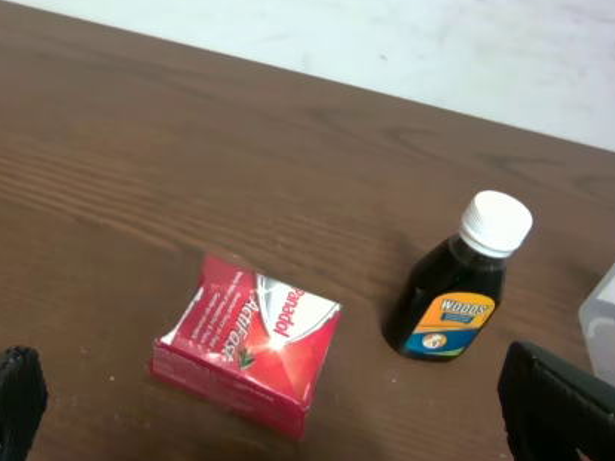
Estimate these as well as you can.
A grasp on the red box requires a jaw opening of about 7.5 cm.
The estimated depth of the red box from the camera is 24.6 cm.
